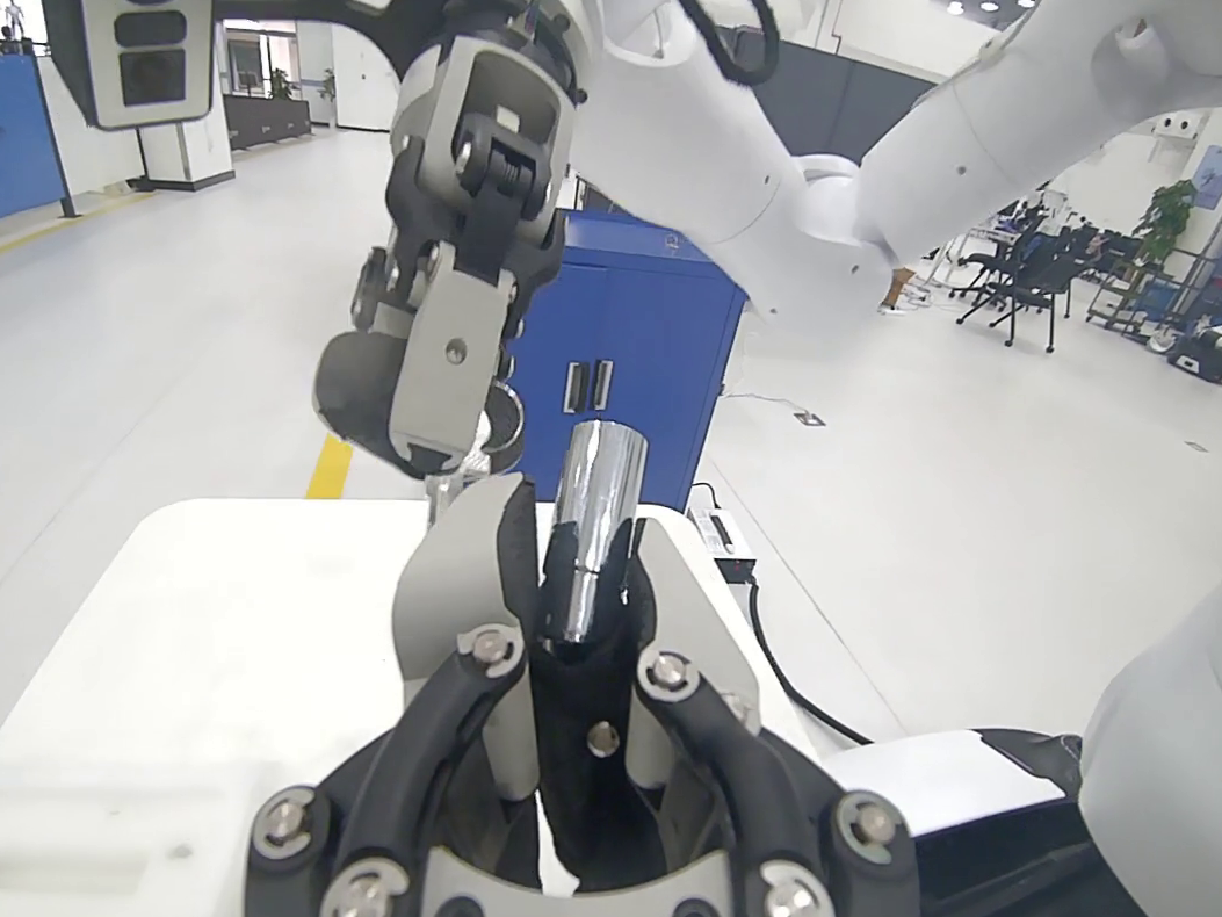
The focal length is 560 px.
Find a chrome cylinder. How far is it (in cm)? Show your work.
Position in the image: (599, 488)
Opposite edges: (572, 649), (609, 422)
Apparent size = √((609 - 572)² + (649 - 422)²) = 230 px
Actual size ≈ 5.0 cm
Depth = focal length · actual size / apparent size = 560 · 5.0 / 230 = 12.2 cm
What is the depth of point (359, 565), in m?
0.545
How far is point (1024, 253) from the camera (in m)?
4.831
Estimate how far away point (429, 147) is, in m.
0.140
